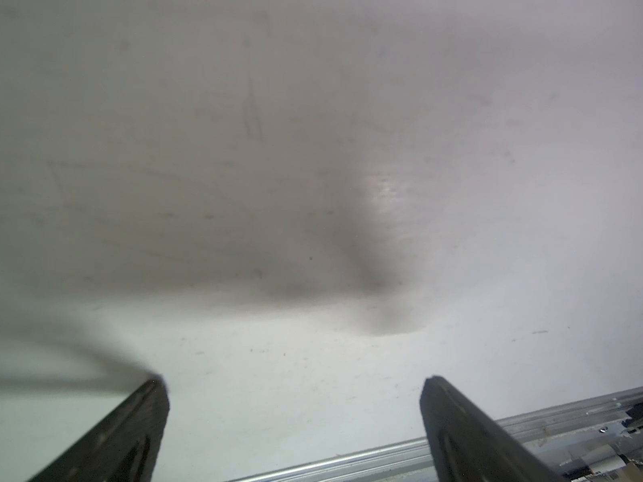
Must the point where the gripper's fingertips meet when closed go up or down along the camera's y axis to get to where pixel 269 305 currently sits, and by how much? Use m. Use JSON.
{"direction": "up", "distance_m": 0.031}

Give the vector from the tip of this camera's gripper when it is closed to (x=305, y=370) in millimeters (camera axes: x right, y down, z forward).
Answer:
(2, 0, 14)

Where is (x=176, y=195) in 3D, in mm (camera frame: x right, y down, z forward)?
(-31, -9, 54)

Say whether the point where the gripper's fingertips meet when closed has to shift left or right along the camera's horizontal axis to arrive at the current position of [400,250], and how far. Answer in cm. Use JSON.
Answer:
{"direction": "right", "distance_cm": 3.1}

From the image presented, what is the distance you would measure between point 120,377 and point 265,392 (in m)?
0.05

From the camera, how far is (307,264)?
0.248 feet

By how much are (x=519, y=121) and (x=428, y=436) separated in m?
0.09

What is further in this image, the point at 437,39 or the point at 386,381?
the point at 386,381

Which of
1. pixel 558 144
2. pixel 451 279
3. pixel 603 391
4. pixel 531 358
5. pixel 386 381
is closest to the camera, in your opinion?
pixel 558 144

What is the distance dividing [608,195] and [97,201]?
0.14 meters

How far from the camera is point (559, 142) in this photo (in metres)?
0.07

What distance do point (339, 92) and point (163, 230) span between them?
1.82 inches

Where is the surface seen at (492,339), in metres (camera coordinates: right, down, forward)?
(0.079, 0.043, 0.135)

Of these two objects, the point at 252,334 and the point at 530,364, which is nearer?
the point at 252,334

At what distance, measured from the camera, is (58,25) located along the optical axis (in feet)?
0.12

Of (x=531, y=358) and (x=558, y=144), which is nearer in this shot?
(x=558, y=144)

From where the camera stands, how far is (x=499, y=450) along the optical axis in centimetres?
6.7

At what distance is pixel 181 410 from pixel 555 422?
346 millimetres

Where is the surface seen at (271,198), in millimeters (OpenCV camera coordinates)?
(-12, -9, 60)

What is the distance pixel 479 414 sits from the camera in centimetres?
7.9

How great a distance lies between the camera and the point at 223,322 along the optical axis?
0.264ft

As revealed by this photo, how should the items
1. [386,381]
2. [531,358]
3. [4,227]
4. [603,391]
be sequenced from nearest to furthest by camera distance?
[4,227] < [386,381] < [531,358] < [603,391]

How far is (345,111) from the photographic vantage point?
0.175ft

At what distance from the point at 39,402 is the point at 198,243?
8.2 cm

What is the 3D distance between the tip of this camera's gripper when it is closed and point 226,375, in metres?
0.03

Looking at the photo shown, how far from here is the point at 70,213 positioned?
5.0cm

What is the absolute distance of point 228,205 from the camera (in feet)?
0.19
